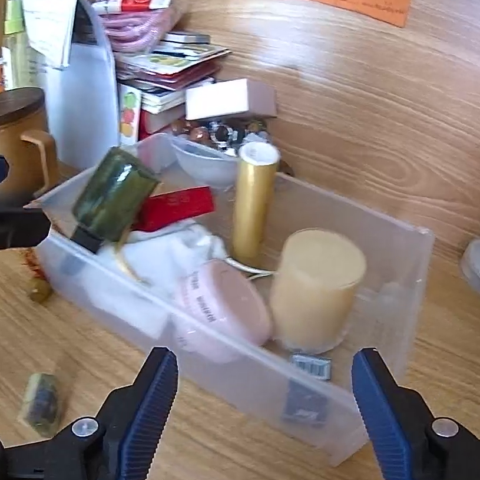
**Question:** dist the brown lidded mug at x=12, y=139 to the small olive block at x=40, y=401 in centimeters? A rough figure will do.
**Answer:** 23 cm

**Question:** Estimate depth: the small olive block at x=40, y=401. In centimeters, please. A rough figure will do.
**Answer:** 17 cm

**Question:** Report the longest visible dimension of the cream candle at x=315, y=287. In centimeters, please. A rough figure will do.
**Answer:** 9 cm

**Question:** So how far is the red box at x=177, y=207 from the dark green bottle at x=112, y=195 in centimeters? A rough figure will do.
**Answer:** 5 cm

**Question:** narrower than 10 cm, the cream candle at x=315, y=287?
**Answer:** yes

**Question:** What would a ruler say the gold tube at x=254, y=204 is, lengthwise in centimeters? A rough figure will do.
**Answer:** 9 cm

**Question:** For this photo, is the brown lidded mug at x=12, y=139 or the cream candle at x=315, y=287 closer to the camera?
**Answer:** the cream candle

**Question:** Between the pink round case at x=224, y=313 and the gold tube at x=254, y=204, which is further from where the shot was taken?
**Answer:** the gold tube

